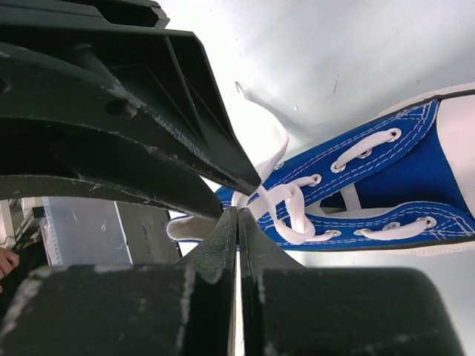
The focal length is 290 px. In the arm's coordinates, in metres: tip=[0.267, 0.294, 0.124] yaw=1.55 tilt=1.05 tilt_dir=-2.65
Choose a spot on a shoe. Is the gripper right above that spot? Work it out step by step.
Shoe: at (388, 185)
Spot straight below the gripper: (271, 206)
Offset right in the picture ≈ 0.056 m
Offset up in the picture ≈ 0.013 m
Picture right, in the arm's axes = (cos(yaw), sin(yaw)) = (cos(1.55), sin(1.55)) = (0.021, 1.000)
Picture up, in the arm's axes = (-sin(yaw), cos(yaw)) = (-1.000, 0.021)
Move = offset right × picture right + offset up × picture up = 0.056 × (0.021, 1.000) + 0.013 × (-1.000, 0.021) = (-0.012, 0.056) m
New position = tip + move = (0.267, 0.294) + (-0.012, 0.056) = (0.255, 0.350) m
Distance to move = √((-0.012)² + 0.056²) = 0.057 m
Lined up (within 0.02 m)? 0.057 ≥ 0.02, so no
